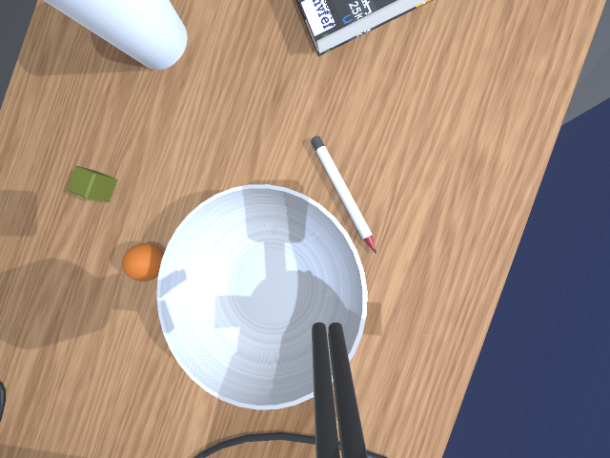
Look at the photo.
depth at the bowl seen at (x=258, y=293): 23.6 cm
depth at the ball seen at (x=142, y=261): 22.9 cm
depth at the cube seen at (x=91, y=184): 25.3 cm
depth at the cup seen at (x=132, y=27): 21.8 cm
depth at the spot at pixel (x=172, y=198): 26.3 cm
